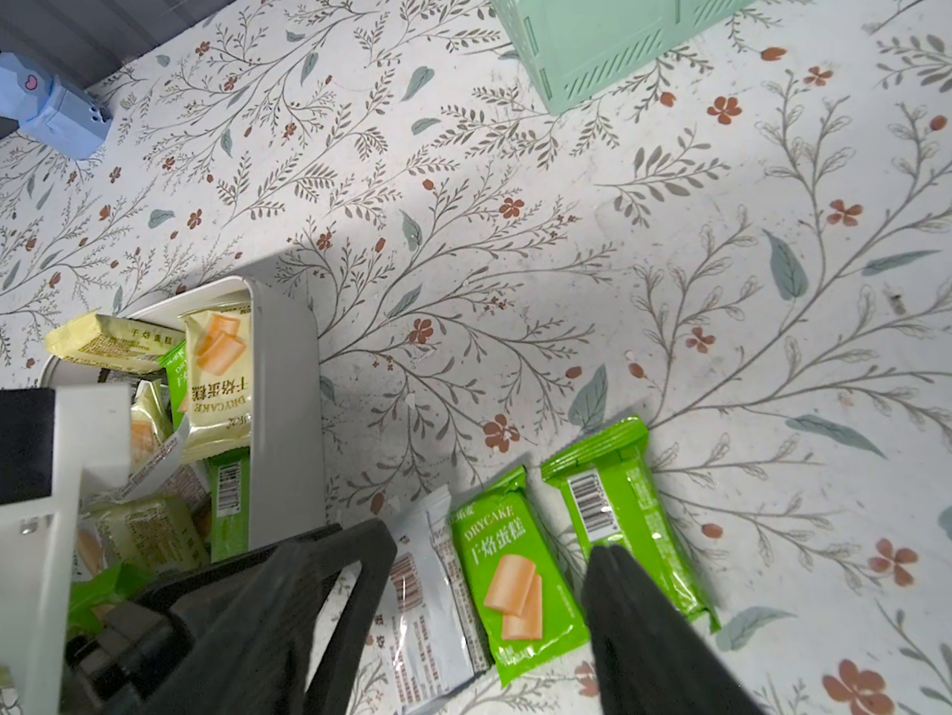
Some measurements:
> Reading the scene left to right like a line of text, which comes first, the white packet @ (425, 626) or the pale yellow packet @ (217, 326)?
the pale yellow packet
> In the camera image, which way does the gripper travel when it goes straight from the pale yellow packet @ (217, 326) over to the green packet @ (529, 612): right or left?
right
